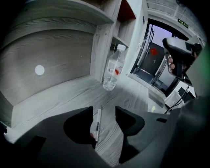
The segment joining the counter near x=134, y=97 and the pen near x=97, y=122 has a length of 9.8 in.
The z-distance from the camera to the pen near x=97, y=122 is 5.7 in.
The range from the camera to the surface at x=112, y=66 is 7.6 in.
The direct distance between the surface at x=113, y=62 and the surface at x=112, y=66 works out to 0.7 in.
